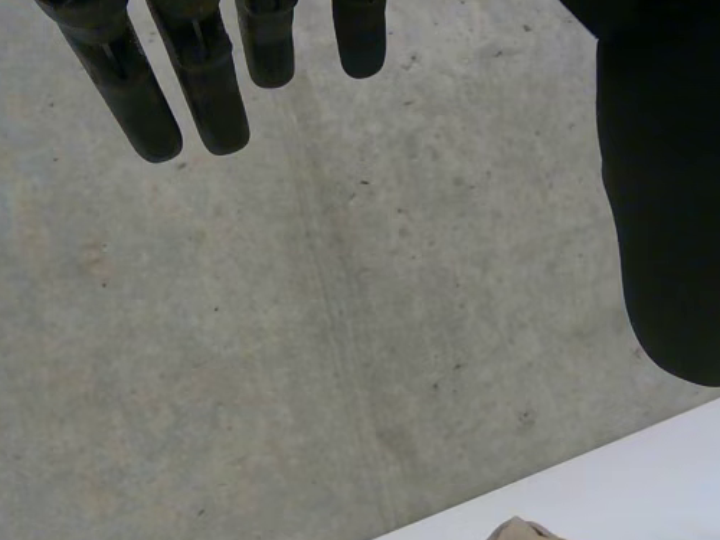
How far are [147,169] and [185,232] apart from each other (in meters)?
0.08

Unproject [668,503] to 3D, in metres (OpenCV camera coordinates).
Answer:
(0.331, 0.250, 0.586)

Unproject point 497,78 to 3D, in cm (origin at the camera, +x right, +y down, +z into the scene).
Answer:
(19.0, -26.4, 77.7)

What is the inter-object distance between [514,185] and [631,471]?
1.296ft

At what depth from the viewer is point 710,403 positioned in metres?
0.81

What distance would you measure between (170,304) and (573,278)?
53.2 centimetres

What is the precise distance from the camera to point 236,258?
67.0 centimetres

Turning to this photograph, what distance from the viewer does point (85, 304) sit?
625 mm

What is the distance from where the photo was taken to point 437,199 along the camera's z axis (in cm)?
74.0

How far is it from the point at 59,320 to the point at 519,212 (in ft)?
1.90

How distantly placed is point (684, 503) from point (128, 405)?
608mm

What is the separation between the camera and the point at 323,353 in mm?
685

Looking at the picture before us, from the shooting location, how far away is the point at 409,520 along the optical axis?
0.69 metres

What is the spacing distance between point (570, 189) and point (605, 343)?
223 mm

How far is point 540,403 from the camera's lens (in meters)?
0.75

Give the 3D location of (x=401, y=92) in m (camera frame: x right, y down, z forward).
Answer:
(0.054, -0.231, 0.740)

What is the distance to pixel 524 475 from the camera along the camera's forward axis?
735 millimetres

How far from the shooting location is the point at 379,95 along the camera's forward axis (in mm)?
733
